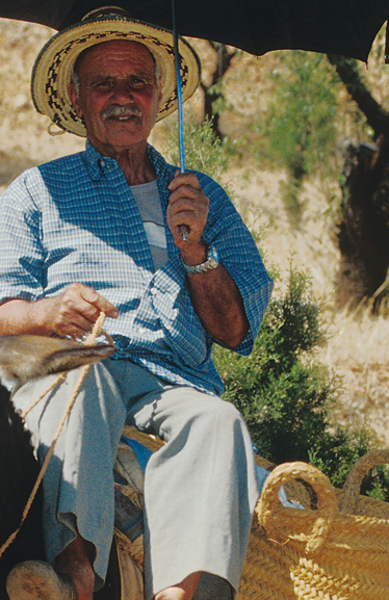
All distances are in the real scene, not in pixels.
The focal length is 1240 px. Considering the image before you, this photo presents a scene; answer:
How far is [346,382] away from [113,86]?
6947 mm

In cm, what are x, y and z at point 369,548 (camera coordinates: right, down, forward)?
(55, 77, 385)

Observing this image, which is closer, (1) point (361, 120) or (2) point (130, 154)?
(2) point (130, 154)

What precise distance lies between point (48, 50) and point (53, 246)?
74 centimetres

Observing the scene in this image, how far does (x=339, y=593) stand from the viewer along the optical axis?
380 centimetres

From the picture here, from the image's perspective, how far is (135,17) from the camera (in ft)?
14.7

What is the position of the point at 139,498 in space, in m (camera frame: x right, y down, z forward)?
(-0.17, 0.62, 3.85)

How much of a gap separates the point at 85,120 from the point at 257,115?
15.2 metres

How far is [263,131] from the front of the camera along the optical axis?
54.8ft

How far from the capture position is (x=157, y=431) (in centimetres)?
389

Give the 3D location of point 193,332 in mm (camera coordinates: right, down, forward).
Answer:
(-2, 111, 4274)

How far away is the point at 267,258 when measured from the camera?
1266cm

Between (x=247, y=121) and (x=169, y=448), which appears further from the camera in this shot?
(x=247, y=121)

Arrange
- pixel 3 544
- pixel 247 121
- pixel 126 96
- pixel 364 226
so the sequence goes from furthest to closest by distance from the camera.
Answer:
pixel 247 121 > pixel 364 226 > pixel 126 96 > pixel 3 544

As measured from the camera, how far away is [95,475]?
349 centimetres

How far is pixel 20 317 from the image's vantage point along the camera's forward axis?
3901mm

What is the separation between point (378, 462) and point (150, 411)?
96cm

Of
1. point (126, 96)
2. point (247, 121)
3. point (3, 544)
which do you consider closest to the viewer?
point (3, 544)

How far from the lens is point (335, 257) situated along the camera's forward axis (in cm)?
1545

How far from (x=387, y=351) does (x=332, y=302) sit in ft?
6.06

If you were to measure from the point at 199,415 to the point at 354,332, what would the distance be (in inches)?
346

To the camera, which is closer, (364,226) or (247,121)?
(364,226)

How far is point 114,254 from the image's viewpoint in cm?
423
